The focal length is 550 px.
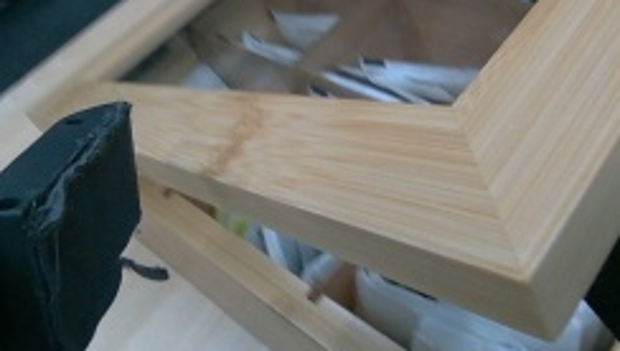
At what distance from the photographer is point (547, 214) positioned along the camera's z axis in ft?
0.22

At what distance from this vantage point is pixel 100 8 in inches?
71.89

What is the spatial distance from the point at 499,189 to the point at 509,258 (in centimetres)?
1.1

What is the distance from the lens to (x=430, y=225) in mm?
74

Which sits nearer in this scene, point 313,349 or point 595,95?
point 595,95

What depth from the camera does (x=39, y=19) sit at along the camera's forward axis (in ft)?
6.19

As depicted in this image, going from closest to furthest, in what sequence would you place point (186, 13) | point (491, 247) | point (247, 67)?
point (491, 247), point (247, 67), point (186, 13)

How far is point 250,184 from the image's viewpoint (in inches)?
4.05

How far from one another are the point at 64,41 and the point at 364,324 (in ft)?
6.09

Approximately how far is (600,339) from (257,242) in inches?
4.27

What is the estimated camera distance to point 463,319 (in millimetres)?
148

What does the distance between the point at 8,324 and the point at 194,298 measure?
0.625 feet

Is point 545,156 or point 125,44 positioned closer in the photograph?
point 545,156

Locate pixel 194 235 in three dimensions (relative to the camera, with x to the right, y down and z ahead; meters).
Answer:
(-0.038, 0.019, 0.181)

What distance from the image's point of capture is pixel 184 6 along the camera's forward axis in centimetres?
26.5

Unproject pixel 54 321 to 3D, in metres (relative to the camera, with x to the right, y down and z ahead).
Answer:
(-0.032, 0.018, 0.068)

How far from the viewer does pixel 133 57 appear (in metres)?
0.25

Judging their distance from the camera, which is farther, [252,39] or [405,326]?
[252,39]

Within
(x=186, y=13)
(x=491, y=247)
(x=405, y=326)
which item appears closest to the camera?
(x=491, y=247)

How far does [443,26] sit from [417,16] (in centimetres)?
1.3

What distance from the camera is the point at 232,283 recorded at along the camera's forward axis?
0.582ft

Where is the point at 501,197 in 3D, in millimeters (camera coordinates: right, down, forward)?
(24, 3, 71)

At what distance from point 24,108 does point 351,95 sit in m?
0.28
